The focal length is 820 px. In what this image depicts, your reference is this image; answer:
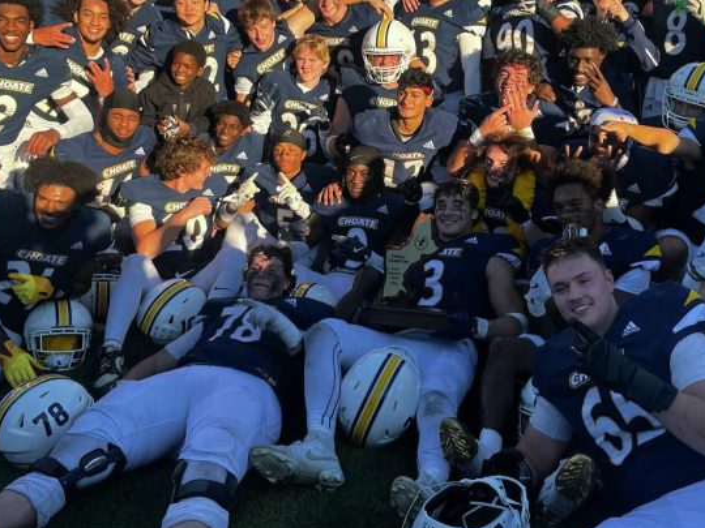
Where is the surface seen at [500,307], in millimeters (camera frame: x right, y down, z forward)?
(852, 247, 4722)

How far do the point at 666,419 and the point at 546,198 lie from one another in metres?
2.77

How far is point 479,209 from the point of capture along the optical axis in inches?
212

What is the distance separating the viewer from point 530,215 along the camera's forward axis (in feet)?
17.4

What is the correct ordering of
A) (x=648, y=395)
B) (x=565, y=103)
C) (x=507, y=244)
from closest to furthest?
(x=648, y=395) → (x=507, y=244) → (x=565, y=103)

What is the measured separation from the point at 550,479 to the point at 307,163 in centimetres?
386

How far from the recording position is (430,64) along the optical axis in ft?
23.4

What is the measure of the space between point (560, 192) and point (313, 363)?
171 cm

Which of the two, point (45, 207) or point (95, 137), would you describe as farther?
point (95, 137)

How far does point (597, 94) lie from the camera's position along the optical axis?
5891 millimetres

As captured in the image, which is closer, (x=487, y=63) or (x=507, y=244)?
(x=507, y=244)

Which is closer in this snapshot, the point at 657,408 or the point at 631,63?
the point at 657,408

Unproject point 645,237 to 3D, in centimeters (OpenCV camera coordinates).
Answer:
(163, -14, 453)

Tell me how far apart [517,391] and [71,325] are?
2.69 m

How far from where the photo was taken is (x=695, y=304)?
287cm

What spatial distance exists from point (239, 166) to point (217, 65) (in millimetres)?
1271

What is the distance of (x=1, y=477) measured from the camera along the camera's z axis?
13.2 feet

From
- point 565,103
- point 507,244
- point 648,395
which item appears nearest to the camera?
point 648,395

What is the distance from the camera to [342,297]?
17.0 ft

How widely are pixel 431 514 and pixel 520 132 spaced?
135 inches

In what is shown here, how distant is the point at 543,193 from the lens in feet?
17.3

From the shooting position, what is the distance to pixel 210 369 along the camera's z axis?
4151 millimetres

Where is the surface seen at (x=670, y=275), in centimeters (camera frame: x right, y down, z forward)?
(189, 7, 485)
